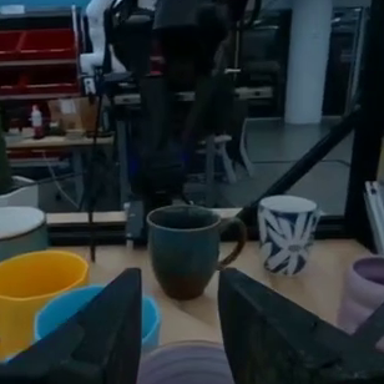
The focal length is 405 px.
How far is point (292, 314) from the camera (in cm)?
7.6
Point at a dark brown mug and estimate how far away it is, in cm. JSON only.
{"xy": [182, 251], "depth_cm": 51.5}
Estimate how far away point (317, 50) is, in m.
5.006
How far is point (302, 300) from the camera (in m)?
0.570
